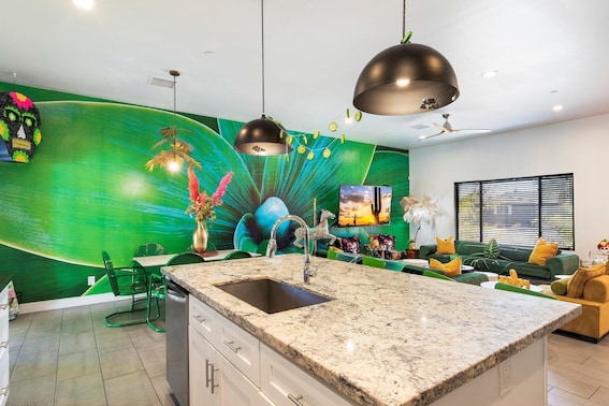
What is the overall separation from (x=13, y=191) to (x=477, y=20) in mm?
5553

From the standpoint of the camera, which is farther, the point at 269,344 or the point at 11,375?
the point at 11,375

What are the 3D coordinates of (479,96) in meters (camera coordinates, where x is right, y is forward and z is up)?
(2.46, 4.48, 1.50)

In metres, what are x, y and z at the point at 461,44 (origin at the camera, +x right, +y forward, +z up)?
(1.52, 3.09, 1.53)

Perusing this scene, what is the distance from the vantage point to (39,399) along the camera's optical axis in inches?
94.9

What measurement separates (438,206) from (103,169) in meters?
6.99

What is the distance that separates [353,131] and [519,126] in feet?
10.5

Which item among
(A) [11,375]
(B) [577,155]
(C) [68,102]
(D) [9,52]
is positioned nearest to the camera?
(A) [11,375]

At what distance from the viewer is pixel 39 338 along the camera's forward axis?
3.50 metres

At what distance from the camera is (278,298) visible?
81.5 inches

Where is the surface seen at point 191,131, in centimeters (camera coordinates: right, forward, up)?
(-185, 548, 118)

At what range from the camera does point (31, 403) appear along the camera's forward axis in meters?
2.36

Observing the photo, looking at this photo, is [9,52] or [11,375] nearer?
[11,375]

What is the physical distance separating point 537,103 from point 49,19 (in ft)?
19.6

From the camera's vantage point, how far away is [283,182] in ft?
21.4

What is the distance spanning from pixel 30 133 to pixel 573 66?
631 centimetres

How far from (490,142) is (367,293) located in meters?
6.75

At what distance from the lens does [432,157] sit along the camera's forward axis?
807 centimetres

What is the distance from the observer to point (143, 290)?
13.2 feet

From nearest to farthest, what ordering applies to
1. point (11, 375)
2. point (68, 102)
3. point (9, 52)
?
point (11, 375) → point (9, 52) → point (68, 102)

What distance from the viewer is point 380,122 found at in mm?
5924

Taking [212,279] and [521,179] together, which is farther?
[521,179]

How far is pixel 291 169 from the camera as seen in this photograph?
6.62 metres
